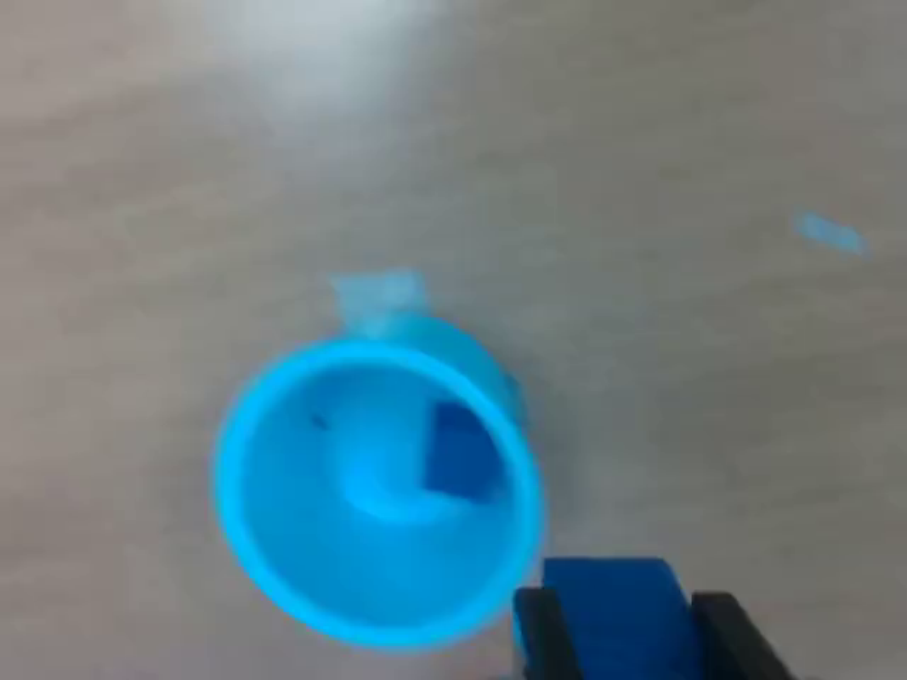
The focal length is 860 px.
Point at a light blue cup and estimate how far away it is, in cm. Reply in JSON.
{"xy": [386, 560], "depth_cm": 31.3}
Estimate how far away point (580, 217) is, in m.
0.307
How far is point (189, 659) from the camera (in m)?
0.373
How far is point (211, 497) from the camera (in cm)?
35.1
